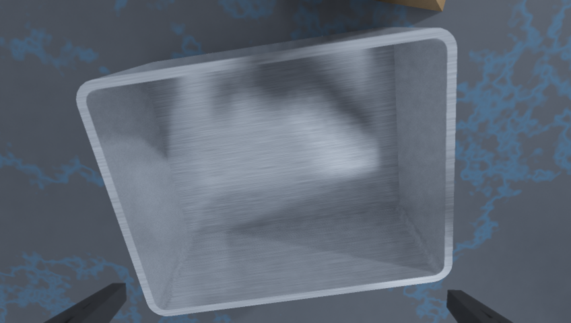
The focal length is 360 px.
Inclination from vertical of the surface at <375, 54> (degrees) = 90
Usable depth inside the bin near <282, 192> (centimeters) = 6.5
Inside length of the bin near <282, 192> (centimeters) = 13.6
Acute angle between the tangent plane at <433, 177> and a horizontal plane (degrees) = 90
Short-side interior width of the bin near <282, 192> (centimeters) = 10.5
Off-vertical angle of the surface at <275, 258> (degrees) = 0
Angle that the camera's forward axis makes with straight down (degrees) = 21
